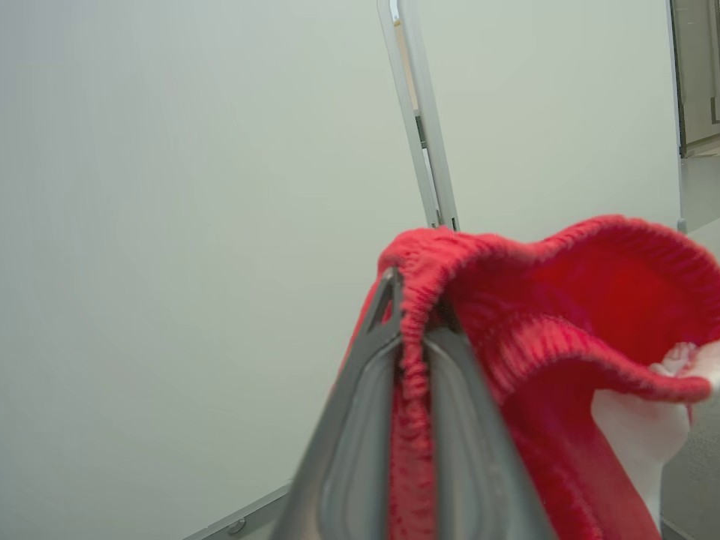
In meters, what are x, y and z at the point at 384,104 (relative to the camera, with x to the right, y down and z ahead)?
(0.050, -0.336, 0.734)

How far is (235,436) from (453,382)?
760mm

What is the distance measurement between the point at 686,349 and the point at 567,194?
3.223 ft

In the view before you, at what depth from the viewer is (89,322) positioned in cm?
61.4

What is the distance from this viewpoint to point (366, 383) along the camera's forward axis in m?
0.067

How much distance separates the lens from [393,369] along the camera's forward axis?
73mm

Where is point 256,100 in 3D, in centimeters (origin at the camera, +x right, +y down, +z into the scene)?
(-17.9, -29.7, 65.2)

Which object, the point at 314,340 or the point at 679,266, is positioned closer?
the point at 679,266

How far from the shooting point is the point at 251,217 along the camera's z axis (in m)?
0.677

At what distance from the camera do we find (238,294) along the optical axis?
68.7cm

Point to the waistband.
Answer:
[415,299]

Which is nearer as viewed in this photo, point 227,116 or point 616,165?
point 227,116

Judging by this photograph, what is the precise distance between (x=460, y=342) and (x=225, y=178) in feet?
2.147

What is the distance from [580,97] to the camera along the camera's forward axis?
2.960ft

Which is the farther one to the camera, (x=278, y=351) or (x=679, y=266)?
(x=278, y=351)

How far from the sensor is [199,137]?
24.78 inches

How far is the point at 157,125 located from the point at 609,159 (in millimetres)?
1100

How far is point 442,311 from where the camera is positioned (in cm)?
8.3
